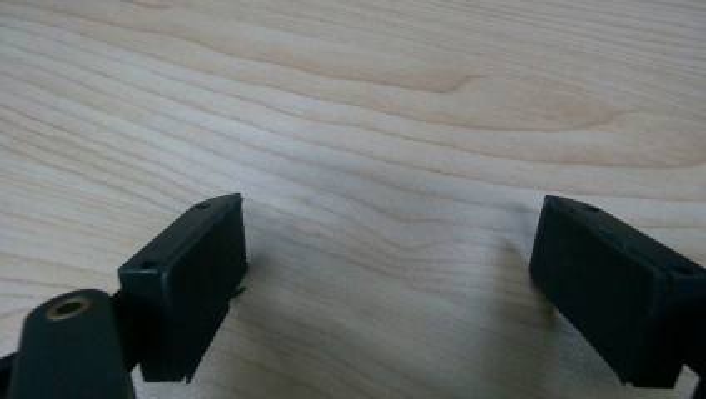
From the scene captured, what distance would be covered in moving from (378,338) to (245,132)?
0.081m

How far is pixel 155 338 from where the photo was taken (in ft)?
0.204

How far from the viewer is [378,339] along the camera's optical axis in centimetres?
9.6

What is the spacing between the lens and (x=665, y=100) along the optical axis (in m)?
0.134

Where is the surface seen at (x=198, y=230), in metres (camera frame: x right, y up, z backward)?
(-0.030, -0.006, -0.072)

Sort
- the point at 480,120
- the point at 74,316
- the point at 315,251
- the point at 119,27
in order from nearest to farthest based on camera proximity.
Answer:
1. the point at 74,316
2. the point at 315,251
3. the point at 480,120
4. the point at 119,27

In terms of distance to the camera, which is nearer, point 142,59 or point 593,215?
point 593,215

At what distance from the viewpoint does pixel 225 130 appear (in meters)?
0.127

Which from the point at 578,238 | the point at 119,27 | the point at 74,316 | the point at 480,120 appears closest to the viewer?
the point at 74,316

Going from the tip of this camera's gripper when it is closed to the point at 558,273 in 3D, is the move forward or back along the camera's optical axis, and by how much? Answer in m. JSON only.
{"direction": "back", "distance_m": 0.030}

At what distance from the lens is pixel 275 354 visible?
95 millimetres

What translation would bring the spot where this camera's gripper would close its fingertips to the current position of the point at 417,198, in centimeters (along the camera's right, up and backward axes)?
(1.2, 0.7, -0.3)

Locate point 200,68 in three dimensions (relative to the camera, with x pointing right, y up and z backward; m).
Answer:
(-0.059, 0.051, -0.141)

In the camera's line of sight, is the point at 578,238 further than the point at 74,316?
Yes

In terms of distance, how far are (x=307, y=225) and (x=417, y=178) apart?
39 mm

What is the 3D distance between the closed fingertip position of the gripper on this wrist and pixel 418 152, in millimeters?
29

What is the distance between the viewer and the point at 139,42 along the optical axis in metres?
0.148

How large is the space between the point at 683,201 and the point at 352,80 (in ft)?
0.387

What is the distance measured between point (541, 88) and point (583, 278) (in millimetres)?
88

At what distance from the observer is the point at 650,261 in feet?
0.200

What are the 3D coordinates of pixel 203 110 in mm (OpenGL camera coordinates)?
(-54, 32, -131)

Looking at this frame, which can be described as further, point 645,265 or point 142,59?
point 142,59

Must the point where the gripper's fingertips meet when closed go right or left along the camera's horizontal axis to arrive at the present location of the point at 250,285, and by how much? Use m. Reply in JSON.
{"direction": "left", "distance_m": 0.038}

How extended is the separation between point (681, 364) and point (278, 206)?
9.9 cm

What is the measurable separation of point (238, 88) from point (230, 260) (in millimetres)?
79

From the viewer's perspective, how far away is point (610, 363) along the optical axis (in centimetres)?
6.8

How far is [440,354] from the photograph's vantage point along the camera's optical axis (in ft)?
0.310
